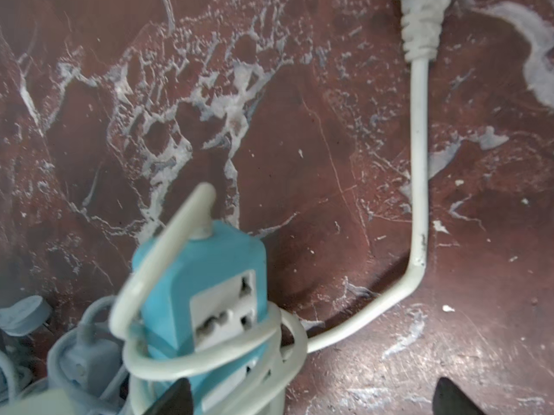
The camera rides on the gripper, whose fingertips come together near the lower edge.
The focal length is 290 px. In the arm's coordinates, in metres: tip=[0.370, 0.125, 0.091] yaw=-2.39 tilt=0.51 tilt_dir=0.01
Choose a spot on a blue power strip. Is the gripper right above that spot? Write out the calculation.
Blue power strip: pixel (207, 286)
Where the gripper would land: (364, 305)
Offset right in the image ≈ -0.051 m
Offset up in the image ≈ 0.024 m
Image right, in the arm's axes = (cos(yaw), sin(yaw)) = (cos(-2.39), sin(-2.39)) = (-0.731, -0.683)
Image up, in the arm's axes = (-sin(yaw), cos(yaw)) = (0.683, -0.731)
Move = offset right × image right + offset up × image up = -0.051 × (-0.731, -0.683) + 0.024 × (0.683, -0.731) = (0.054, 0.017) m
New position = tip + move = (0.370, 0.125) + (0.054, 0.017) = (0.424, 0.142) m
Distance to move = √(0.054² + 0.017²) = 0.057 m
Lined up (within 0.02 m)? 0.057 ≥ 0.02, so no
